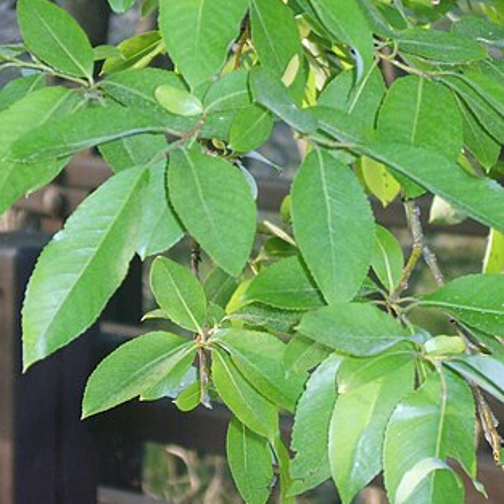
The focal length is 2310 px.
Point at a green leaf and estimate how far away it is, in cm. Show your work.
Pixel: (82, 266)
Edge pixels: (24, 366), (139, 168)
Size in pixels = sqrt((139 - 24)^2 + (366 - 168)^2) = 229 px
Real size ≈ 9.4 cm
Distance = focal length * real size / size in pixels = 2310 * 9.4 / 229 = 94.8 cm
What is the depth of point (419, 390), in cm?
95.9
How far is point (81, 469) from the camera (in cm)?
163.1
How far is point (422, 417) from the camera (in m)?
0.955
